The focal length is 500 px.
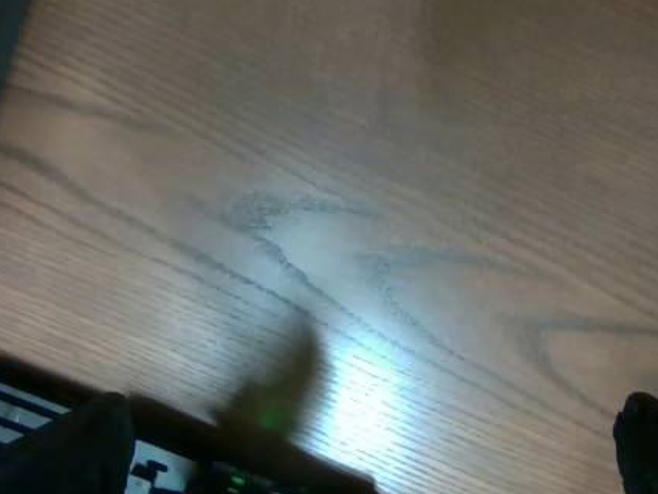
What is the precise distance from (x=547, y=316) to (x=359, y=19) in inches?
8.97

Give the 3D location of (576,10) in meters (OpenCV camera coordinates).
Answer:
(0.147, -0.141, 0.286)

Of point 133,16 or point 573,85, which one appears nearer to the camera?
point 573,85

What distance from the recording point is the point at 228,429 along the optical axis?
38.1cm

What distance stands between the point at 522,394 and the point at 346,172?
0.651ft

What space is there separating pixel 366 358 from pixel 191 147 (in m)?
0.18

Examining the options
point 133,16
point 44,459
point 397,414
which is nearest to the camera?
point 44,459

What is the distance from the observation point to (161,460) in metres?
0.36

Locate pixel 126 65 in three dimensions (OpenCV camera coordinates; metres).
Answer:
(-0.128, -0.115, 0.329)

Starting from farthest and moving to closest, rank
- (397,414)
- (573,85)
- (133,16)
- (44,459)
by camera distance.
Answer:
(397,414), (133,16), (573,85), (44,459)

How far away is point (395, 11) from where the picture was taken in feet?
0.98

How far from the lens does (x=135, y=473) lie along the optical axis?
35.8 cm

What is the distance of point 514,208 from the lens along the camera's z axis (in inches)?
12.48

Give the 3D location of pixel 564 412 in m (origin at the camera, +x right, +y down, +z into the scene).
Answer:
(0.168, 0.118, 0.345)

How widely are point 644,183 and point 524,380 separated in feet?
0.50

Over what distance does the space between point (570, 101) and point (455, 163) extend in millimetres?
79

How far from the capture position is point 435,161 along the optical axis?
317mm

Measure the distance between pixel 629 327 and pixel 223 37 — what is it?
12.84 inches

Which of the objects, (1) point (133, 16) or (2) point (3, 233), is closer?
(1) point (133, 16)

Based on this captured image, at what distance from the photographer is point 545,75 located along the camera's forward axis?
29.6 centimetres

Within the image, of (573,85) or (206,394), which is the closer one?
(573,85)

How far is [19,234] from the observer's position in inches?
14.37

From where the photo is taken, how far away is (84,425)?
8.7 centimetres
